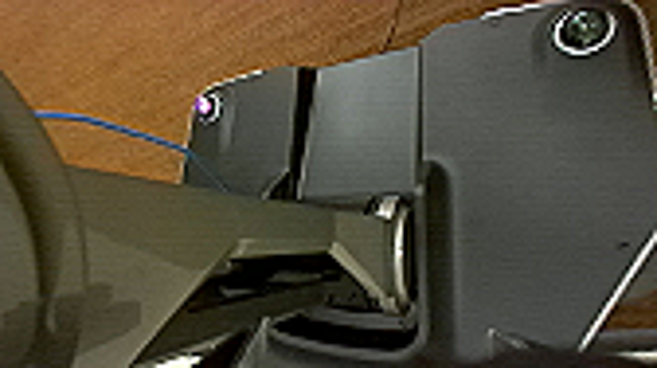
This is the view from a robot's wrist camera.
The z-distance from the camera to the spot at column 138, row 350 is 127 mm.
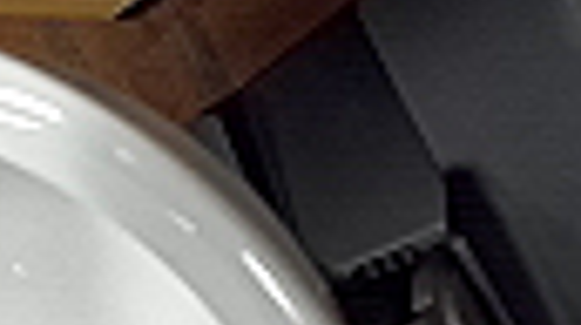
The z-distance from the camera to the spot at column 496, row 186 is 497 mm.
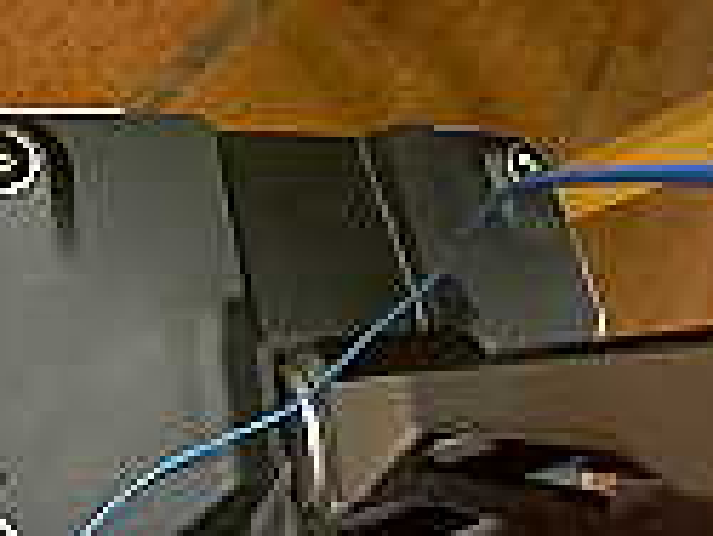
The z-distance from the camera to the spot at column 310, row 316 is 486 mm.
